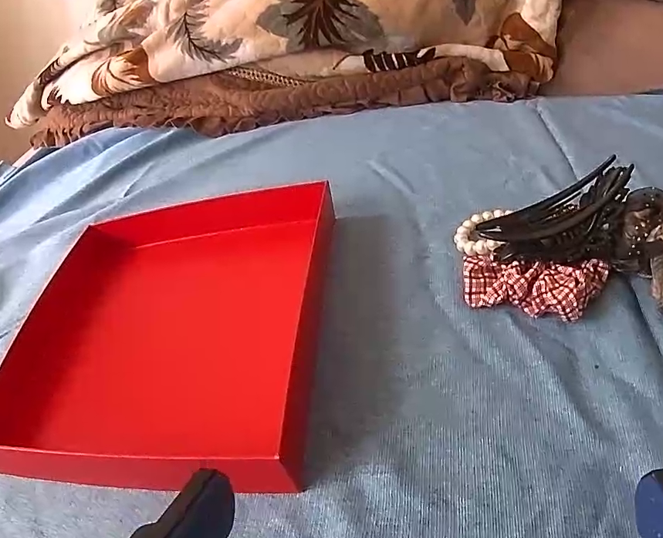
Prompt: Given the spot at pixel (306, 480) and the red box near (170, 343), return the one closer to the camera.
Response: The spot at pixel (306, 480)

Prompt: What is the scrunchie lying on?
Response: The scrunchie is lying on a blue cloth.

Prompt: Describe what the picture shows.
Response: An empty, open red box sits on a blue cloth beside a pile of hair accessories, with folded patterned bedding behind them.

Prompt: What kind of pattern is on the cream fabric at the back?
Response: It has a leaf pattern in brown and dark tones.

